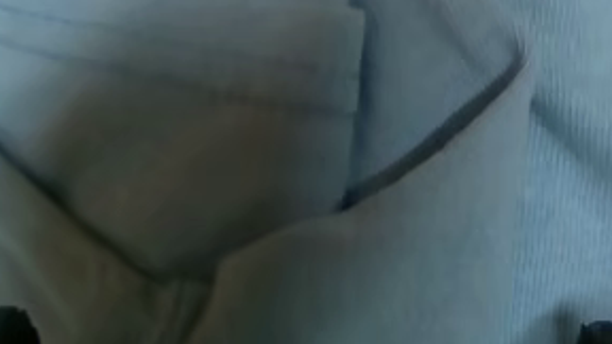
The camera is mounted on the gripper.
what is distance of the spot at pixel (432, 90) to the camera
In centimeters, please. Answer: 9.9 centimeters or so.
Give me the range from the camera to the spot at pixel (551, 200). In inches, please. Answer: 3.8 inches or so.
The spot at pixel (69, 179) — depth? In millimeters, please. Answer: Around 114 millimeters.
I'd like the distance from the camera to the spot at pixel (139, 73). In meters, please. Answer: Maybe 0.109 meters.
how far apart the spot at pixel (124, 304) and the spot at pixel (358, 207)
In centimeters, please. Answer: My estimate is 4.1 centimeters.
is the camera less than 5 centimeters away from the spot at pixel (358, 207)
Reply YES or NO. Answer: NO.
